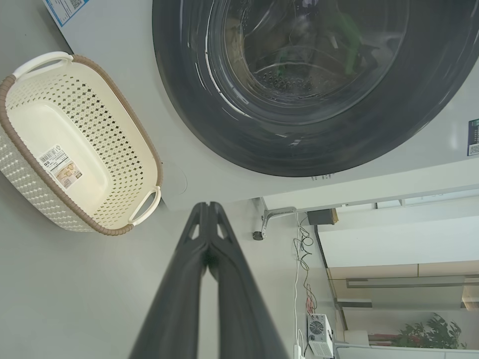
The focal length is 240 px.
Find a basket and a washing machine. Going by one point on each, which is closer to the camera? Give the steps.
Basket: at (70, 148), depth ≈ 51.2 cm
Washing machine: at (294, 95), depth ≈ 46.3 cm
Comparison: 46.3 < 51.2
Answer: washing machine
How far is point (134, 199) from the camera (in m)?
0.509
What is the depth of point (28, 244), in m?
0.417
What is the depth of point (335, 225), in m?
3.601
